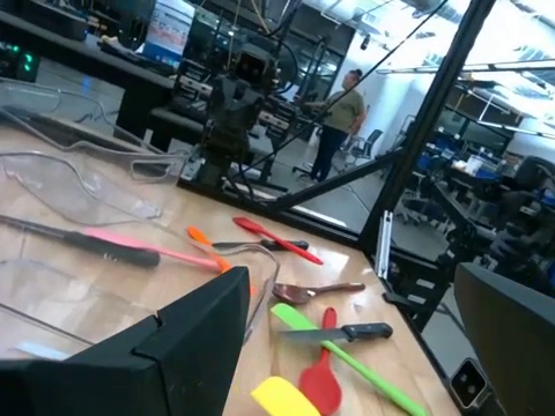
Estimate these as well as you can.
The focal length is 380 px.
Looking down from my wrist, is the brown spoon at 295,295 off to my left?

Yes

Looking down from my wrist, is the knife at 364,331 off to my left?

No

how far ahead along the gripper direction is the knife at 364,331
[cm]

29

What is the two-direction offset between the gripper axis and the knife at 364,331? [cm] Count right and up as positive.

5, -24

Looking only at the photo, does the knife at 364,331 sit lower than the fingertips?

Yes

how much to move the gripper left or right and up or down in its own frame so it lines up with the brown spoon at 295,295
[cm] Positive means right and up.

-4, -22

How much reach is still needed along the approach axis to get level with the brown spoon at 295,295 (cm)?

33

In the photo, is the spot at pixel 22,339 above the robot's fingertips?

No

